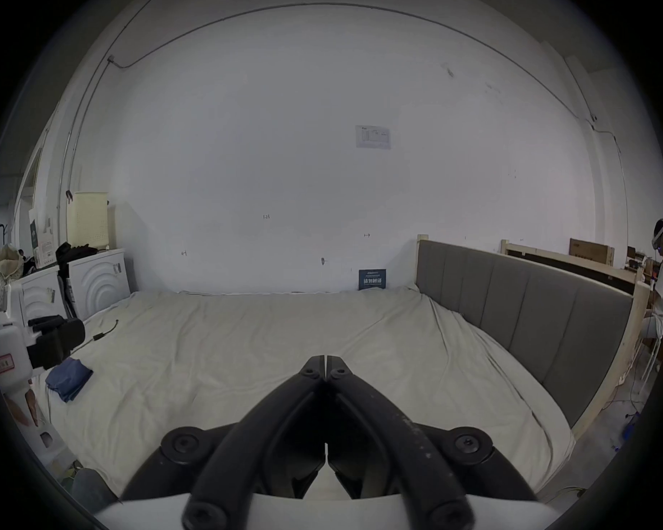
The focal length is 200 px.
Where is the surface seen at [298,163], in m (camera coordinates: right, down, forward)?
(-0.198, -0.615, 1.129)

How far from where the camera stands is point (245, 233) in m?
1.193

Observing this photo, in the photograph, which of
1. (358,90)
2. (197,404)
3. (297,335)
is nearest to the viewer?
(197,404)

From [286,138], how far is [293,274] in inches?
33.87

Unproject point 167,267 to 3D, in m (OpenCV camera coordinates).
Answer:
(-1.215, 0.010, 1.200)

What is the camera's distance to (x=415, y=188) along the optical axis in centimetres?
118.5

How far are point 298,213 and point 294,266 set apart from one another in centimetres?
32.8

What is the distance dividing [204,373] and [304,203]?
1.009 m

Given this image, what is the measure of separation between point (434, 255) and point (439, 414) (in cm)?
78.8

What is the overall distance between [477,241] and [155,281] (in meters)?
2.481

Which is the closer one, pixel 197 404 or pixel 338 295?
pixel 197 404

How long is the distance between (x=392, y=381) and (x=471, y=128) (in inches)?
69.61

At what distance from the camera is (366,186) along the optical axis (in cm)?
117.4

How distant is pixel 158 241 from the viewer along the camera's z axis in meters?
1.163

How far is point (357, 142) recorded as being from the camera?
1.117 meters

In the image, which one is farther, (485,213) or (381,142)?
(485,213)

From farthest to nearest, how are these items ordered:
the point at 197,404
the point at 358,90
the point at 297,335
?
1. the point at 358,90
2. the point at 297,335
3. the point at 197,404

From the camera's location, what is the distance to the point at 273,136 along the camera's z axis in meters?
1.082

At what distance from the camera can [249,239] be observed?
1.199 meters

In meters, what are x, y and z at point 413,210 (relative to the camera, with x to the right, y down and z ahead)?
(0.521, -0.350, 1.211)

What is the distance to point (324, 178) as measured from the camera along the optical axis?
3.785ft

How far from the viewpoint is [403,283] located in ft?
4.249

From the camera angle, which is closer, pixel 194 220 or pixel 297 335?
pixel 297 335
